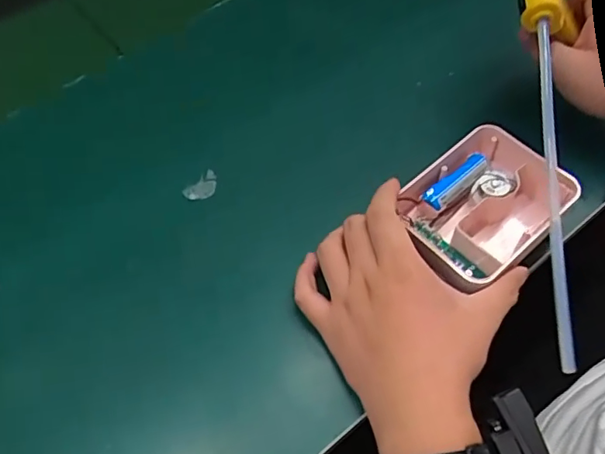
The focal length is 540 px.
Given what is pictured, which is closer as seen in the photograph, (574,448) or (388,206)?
(388,206)

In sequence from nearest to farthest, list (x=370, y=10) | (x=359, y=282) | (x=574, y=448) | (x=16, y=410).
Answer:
(x=359, y=282) → (x=574, y=448) → (x=16, y=410) → (x=370, y=10)

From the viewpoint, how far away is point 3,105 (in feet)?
2.226

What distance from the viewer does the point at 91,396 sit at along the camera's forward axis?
525 mm

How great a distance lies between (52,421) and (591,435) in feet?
1.546

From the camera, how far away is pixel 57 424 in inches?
20.12

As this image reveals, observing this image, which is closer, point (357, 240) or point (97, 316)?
point (357, 240)

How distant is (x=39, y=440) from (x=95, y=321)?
0.119 metres

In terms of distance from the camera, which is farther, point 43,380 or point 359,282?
point 43,380

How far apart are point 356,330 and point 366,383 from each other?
0.035 meters

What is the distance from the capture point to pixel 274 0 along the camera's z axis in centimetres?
60.1

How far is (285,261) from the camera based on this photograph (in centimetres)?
56.5

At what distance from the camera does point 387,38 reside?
569 mm

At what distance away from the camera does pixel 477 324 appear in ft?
1.200

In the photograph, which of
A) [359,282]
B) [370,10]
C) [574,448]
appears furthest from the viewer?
[370,10]

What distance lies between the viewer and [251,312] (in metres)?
0.571

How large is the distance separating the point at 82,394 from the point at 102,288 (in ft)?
0.353

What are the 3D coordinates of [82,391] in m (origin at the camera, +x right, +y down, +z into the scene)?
(-0.211, 0.158, 0.521)

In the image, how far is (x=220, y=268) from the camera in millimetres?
547

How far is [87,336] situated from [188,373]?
110mm

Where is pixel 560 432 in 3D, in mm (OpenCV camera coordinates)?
(222, 177, 466)

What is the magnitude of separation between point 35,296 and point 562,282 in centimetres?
43.7

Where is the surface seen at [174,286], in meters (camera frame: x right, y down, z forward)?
(-0.127, 0.059, 0.535)
